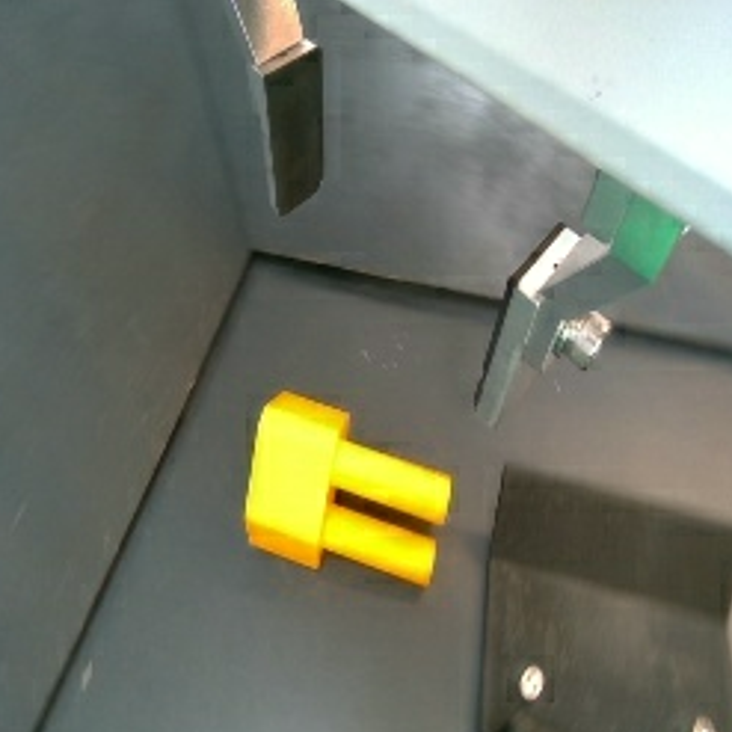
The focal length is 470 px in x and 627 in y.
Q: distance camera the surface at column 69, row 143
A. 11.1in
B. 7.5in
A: A
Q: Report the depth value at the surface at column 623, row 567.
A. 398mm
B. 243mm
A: B
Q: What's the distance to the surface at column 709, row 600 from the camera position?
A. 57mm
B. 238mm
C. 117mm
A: B
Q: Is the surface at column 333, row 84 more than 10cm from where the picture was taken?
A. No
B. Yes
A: B
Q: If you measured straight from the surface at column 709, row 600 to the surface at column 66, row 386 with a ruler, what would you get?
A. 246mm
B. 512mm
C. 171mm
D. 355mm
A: D
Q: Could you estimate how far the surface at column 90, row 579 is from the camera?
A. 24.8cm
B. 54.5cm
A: A
